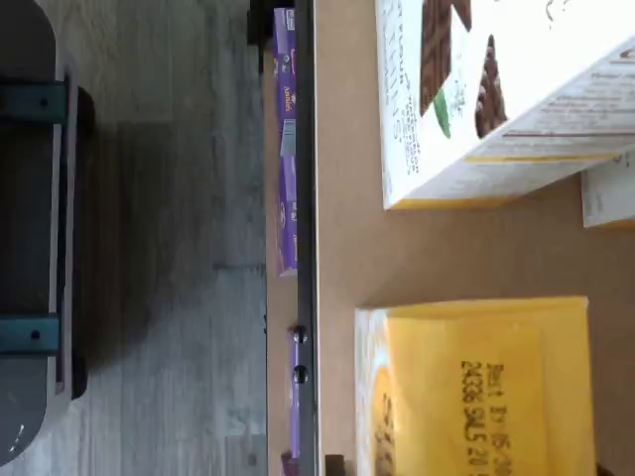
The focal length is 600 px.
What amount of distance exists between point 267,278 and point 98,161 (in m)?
0.336

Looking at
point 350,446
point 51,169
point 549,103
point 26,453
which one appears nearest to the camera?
point 549,103

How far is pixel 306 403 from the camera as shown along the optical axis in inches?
11.76

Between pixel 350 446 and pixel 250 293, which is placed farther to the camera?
pixel 250 293

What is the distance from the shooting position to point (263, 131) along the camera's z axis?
1.011m

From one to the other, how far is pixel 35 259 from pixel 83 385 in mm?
265

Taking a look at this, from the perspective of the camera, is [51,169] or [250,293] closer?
[51,169]

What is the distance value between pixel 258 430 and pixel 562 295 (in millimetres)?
762

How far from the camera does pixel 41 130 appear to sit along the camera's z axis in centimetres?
64.0

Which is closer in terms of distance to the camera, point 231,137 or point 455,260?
point 455,260

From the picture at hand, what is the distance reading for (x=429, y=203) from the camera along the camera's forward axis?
0.829 feet

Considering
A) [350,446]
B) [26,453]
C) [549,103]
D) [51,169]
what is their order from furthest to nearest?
1. [26,453]
2. [51,169]
3. [350,446]
4. [549,103]

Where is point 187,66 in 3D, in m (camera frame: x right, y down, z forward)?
(-0.232, -0.304, 1.005)

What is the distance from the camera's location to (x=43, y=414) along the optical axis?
2.001 feet

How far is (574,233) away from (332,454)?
0.485ft

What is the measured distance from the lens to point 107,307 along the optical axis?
0.945 m

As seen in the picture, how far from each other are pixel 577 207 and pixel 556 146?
12.8 cm

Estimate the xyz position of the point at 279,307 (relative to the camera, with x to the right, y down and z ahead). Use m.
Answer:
(-0.071, 0.090, 0.913)

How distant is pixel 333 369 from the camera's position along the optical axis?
10.09 inches

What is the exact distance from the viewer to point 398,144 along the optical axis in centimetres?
23.5

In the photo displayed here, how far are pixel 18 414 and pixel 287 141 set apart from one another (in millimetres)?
467

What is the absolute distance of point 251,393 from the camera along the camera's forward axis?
95.9cm

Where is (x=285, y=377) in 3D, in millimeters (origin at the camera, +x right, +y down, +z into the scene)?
(-61, 193, 898)
